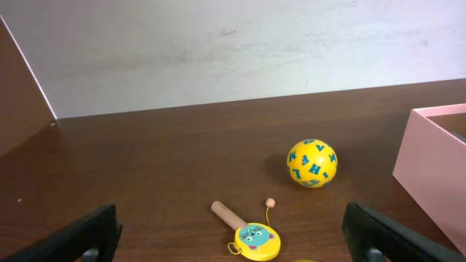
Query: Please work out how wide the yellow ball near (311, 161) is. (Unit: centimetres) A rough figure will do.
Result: 6 centimetres
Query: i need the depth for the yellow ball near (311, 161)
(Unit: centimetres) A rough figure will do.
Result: 30 centimetres
